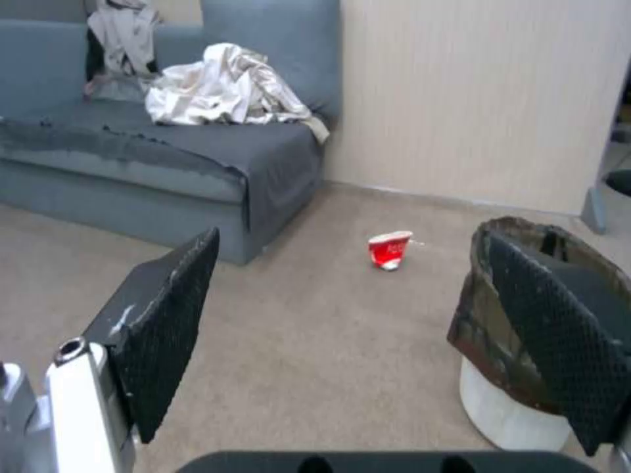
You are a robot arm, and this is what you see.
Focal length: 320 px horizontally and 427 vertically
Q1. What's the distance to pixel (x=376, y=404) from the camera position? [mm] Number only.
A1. 643

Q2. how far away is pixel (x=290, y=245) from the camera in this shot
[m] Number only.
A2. 1.151

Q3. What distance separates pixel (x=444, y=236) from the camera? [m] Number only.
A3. 1.241

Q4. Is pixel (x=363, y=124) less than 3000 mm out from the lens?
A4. yes

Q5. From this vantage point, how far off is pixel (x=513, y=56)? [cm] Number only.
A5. 129.1

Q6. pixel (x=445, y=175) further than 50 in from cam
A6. yes

